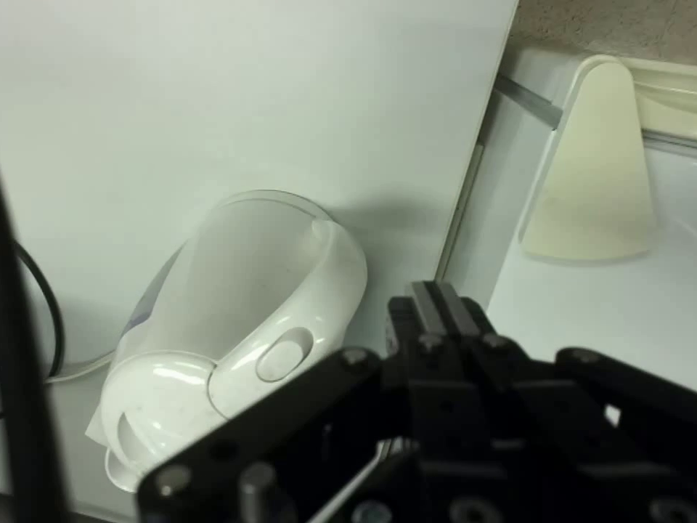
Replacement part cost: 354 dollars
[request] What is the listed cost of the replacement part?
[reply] 354 dollars
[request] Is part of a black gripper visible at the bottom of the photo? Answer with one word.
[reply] Yes
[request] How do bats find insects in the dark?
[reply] Many bats use echolocation, making high-pitched calls and listening for the echoes.
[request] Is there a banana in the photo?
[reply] No, there isn't one.
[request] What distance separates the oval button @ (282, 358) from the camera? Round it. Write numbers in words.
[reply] twenty-six centimetres
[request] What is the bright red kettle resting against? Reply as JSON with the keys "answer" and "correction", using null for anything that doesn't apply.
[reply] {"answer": null, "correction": "The kettle is white, not bright red."}
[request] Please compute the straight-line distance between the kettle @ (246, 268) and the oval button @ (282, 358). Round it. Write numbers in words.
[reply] nine centimetres
